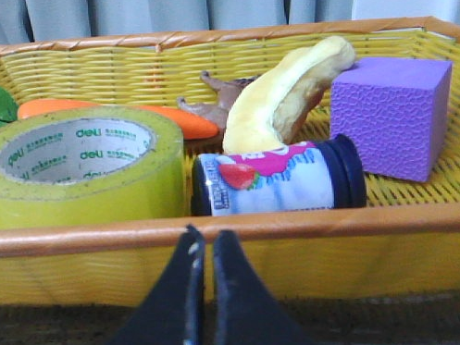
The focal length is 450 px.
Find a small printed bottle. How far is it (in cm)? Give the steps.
Pixel: (306, 175)
Edges: (192, 180), (362, 170)
Apparent span = √((362 − 192)² + (180 − 170)²) = 170 px
True span ≈ 8.3 cm
Distance = focal length × true span / apparent span = 450 × 8.3 / 170 = 22.0 cm
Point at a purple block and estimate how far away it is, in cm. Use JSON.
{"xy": [389, 101], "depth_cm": 27.0}
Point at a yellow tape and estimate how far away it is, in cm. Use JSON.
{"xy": [103, 164], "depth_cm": 28.6}
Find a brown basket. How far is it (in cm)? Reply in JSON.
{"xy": [419, 238], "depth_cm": 15.3}
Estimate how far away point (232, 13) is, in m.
0.612
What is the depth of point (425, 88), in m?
0.257
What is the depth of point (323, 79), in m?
0.306
